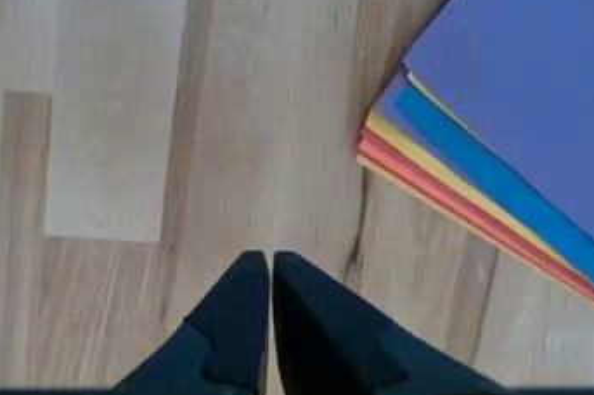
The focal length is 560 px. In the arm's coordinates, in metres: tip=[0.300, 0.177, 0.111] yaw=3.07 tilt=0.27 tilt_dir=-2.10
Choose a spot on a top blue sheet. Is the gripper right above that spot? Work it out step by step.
Top blue sheet: at (593, 51)
Spot straight below the gripper: (216, 201)
Error right in the picture: about 0.159 m
Error up in the picture: about 0.061 m
Picture right, in the arm's axes = (cos(yaw), sin(yaw)) = (cos(3.07), sin(3.07)) = (-0.997, 0.072)
Picture up, in the arm's axes = (-sin(yaw), cos(yaw)) = (-0.072, -0.997)
Move = error right * picture right + error up * picture up = 0.159 * (-0.997, 0.072) + 0.061 * (-0.072, -0.997) = (-0.163, -0.049) m
Target = tip + move = (0.300, 0.177) + (-0.163, -0.049) = (0.137, 0.128) m
Length of the move = sqrt((-0.163)^2 + (-0.049)^2) = 0.170 m
Lined up (within 0.02 m)? 0.170 >= 0.02, so no
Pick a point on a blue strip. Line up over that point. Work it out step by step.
Blue strip: at (489, 172)
Spot straight below the gripper: (216, 201)
Error right in the picture: about 0.117 m
Error up in the picture: about 0.009 m
Picture right, in the arm's axes = (cos(yaw), sin(yaw)) = (cos(3.07), sin(3.07)) = (-0.997, 0.072)
Picture up, in the arm's axes = (-sin(yaw), cos(yaw)) = (-0.072, -0.997)
Move = error right * picture right + error up * picture up = 0.117 * (-0.997, 0.072) + 0.009 * (-0.072, -0.997) = (-0.117, -0.001) m
Target = tip + move = (0.300, 0.177) + (-0.117, -0.001) = (0.183, 0.176) m
Length of the move = sqrt((-0.117)^2 + (-0.001)^2) = 0.117 m
Lined up to begin with (within 0.02 m)? 0.117 >= 0.02, so no
